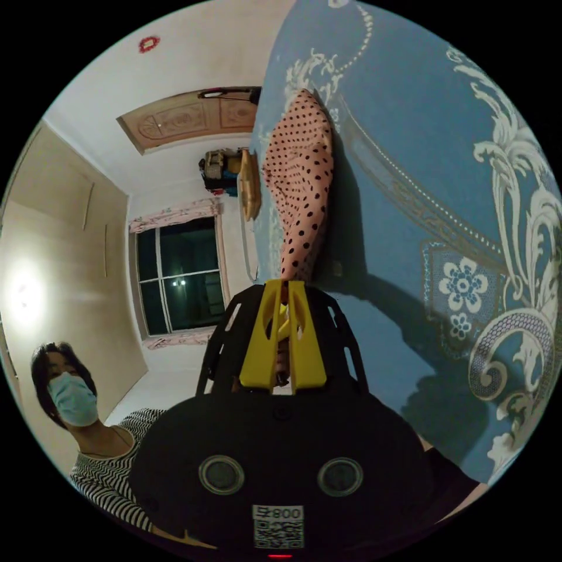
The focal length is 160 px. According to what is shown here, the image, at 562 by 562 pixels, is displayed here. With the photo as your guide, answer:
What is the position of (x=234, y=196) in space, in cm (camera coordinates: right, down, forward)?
(-110.2, -203.2, 330.2)

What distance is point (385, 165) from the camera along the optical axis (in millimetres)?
137

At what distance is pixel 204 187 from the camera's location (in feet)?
10.289

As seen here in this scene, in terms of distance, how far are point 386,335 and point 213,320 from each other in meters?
4.143

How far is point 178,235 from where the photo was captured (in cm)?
338.9

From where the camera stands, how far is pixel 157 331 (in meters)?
3.496

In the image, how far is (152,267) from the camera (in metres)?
3.336

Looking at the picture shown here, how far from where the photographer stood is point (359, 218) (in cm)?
20.5

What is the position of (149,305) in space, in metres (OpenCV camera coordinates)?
(-3.446, 0.469, 3.398)

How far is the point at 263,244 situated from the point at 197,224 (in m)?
3.306

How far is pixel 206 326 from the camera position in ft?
12.473

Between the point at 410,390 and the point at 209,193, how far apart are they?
422.1 centimetres

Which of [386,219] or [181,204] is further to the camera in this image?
[181,204]

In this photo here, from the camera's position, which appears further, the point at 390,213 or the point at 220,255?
the point at 220,255

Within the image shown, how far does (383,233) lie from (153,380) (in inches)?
188.13

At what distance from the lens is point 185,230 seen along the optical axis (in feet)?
11.194

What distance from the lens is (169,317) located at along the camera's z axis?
11.704ft

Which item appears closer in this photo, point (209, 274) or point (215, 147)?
point (215, 147)

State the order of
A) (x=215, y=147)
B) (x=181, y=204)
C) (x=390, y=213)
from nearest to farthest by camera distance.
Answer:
(x=390, y=213)
(x=215, y=147)
(x=181, y=204)

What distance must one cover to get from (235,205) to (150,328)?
12.493 ft

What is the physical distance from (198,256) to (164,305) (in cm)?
155.3

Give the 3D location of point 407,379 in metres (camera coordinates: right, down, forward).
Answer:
(0.149, 0.109, 0.143)

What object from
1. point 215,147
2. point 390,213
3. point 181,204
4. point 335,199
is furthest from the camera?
point 181,204
